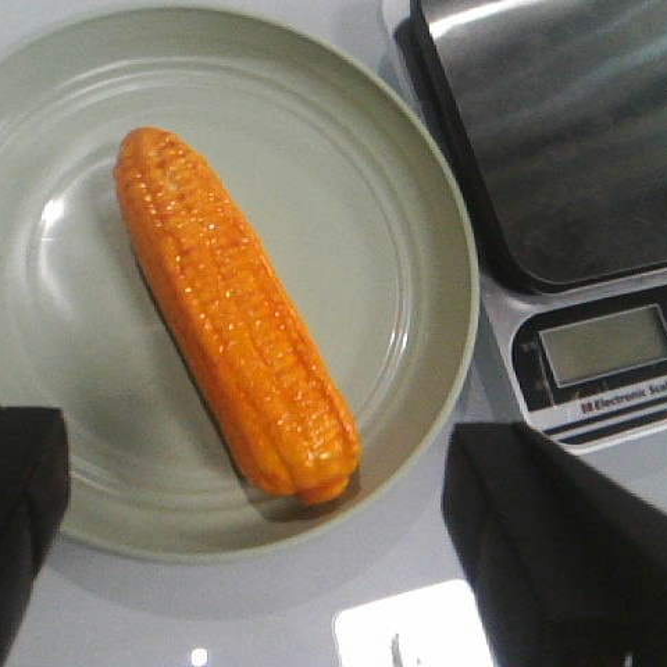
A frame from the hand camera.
(1) Which side is the corn seen at (x=250, y=353) on compared to the plate seen at (x=21, y=306) in the image, right or left?
A: left
B: right
Solution: B
(2) To bring the scale seen at (x=564, y=107) to the plate seen at (x=21, y=306), is the motion to the right or to the left in the image?
A: right
B: left
Solution: B
(3) is a 5 cm opening between the fingers wide enough for the corn seen at (x=250, y=353)?
A: No
B: Yes
Solution: B
(4) Direction in the image for moving the plate seen at (x=21, y=306) to the scale seen at (x=564, y=107)? Select up or down.
A: up
B: down
Solution: A
